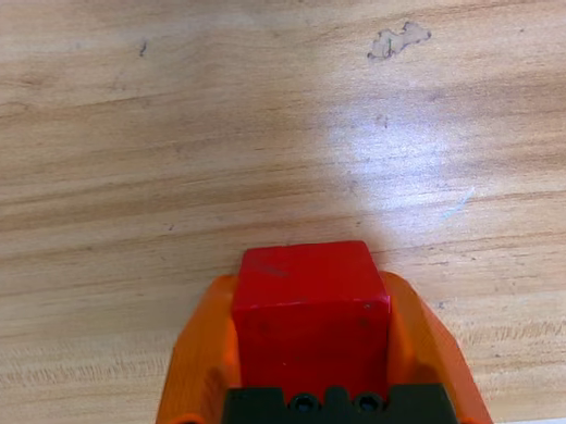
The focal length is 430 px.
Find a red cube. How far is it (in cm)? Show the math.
Pixel: (309, 315)
Edge pixels: (233, 320), (389, 322)
Size in pixels = sqrt((389 - 233)^2 + (322 - 320)^2) = 156 px
True size ≈ 4.0 cm
Distance from the camera = focal length * true size / size in pixels = 430 * 4.0 / 156 = 11.0 cm
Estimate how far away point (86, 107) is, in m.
0.127
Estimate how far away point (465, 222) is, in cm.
14.0
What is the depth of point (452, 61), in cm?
12.0
